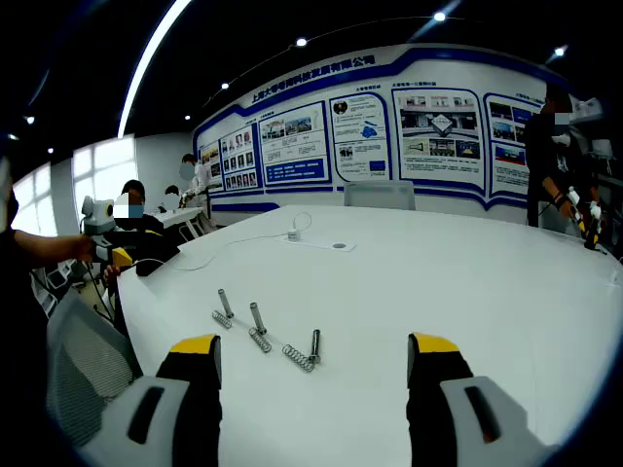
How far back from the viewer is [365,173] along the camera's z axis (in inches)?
86.12

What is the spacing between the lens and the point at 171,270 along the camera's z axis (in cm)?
55.7

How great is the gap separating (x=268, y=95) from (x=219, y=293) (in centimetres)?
316.2

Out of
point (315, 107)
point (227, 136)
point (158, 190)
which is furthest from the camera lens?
point (158, 190)

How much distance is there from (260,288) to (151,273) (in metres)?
0.467

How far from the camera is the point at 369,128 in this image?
6.422ft

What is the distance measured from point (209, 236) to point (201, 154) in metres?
4.167

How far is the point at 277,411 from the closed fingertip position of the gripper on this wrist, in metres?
0.148

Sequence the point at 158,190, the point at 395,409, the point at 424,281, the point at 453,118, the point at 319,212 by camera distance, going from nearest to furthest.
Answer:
the point at 395,409 < the point at 424,281 < the point at 319,212 < the point at 453,118 < the point at 158,190

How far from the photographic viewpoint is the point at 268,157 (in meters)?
2.855

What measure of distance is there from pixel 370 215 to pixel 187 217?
202.0 cm

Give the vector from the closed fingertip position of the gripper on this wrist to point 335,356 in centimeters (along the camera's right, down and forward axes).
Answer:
(2.4, 9.7, 12.4)

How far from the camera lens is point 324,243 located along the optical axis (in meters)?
0.661

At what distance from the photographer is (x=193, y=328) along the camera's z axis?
30.9cm

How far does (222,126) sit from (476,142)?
402.7 centimetres

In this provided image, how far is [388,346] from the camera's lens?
0.251 m

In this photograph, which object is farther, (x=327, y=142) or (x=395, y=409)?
(x=327, y=142)

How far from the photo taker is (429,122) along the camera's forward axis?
5.175 feet

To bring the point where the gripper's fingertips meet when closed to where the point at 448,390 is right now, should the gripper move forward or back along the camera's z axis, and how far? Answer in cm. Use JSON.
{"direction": "back", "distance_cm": 7.8}

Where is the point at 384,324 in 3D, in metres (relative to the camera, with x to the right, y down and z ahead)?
(0.112, 0.134, 0.296)

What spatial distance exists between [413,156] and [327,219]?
150.6cm

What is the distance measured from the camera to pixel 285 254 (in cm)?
61.0

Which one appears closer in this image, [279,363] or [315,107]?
[279,363]

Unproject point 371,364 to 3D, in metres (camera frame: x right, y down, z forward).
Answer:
(0.074, 0.162, 0.228)

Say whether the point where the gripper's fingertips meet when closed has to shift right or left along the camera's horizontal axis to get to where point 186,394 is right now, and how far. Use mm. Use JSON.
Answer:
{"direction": "left", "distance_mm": 53}

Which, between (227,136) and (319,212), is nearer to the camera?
(319,212)

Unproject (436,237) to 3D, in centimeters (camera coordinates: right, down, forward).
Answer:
(41.9, -1.1, 62.0)
